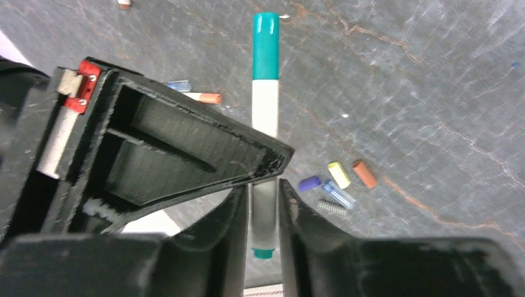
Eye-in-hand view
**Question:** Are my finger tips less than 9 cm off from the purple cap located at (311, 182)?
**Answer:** No

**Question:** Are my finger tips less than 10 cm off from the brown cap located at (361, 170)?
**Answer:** No

